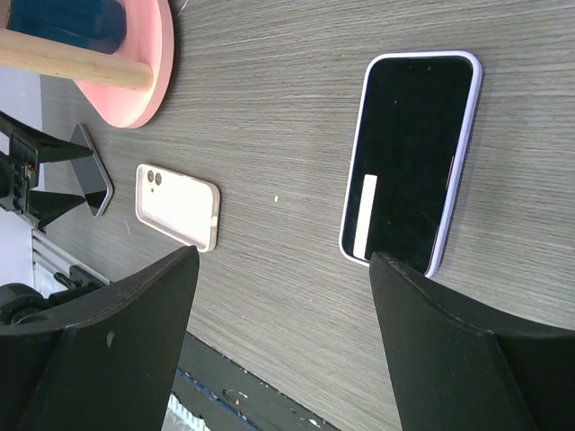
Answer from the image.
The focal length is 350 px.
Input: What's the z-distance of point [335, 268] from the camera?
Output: approximately 29.3 cm
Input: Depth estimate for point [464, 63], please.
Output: approximately 21.0 cm
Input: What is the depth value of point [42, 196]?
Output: approximately 51.8 cm
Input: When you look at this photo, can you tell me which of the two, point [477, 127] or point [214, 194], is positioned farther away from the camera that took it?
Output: point [214, 194]
